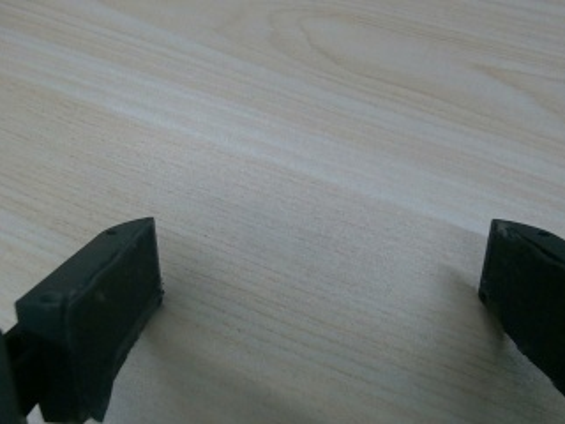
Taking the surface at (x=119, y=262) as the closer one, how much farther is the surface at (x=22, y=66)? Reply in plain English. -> Along the depth axis, the surface at (x=22, y=66) lies beyond the surface at (x=119, y=262) by 7.7 cm.
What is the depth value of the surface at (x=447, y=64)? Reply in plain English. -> The image puts the surface at (x=447, y=64) at a depth of 14.3 cm.
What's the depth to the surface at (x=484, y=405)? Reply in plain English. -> The depth of the surface at (x=484, y=405) is 9.2 cm.
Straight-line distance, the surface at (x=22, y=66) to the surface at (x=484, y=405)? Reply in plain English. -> The distance of the surface at (x=22, y=66) from the surface at (x=484, y=405) is about 19.1 cm.
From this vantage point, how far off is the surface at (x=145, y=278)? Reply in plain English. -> The distance from the camera to the surface at (x=145, y=278) is 8.2 cm.
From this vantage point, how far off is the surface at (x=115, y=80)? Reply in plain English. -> The image puts the surface at (x=115, y=80) at a depth of 14.4 cm.
